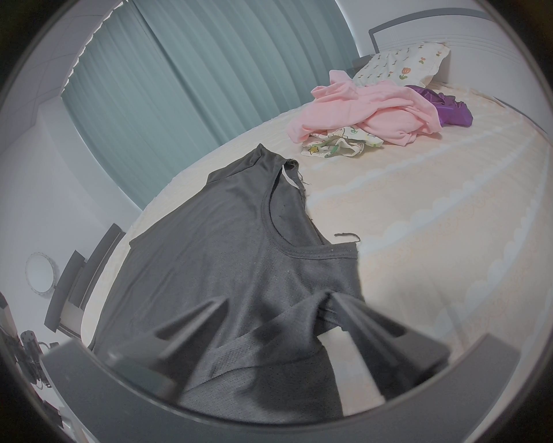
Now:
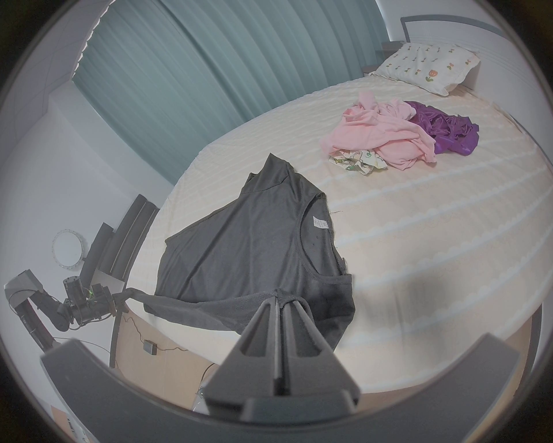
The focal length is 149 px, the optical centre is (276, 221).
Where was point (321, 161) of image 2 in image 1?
[291, 156]
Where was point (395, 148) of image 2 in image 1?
[388, 119]
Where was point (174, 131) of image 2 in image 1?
[151, 158]
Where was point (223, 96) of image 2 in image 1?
[199, 122]
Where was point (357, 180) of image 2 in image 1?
[344, 164]
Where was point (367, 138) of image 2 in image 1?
[348, 111]
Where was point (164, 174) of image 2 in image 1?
[139, 203]
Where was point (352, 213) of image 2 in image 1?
[347, 207]
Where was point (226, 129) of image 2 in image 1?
[202, 156]
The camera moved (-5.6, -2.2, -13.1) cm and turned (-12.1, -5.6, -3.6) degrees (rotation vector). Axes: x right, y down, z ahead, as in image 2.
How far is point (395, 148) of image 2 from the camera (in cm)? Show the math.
In image 1: (388, 119)
Lens distortion: too large to triangulate
Estimated depth: about 24.5 cm
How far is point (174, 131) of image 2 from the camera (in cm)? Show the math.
In image 1: (151, 158)
Lens distortion: too large to triangulate
Estimated depth: about 146.6 cm
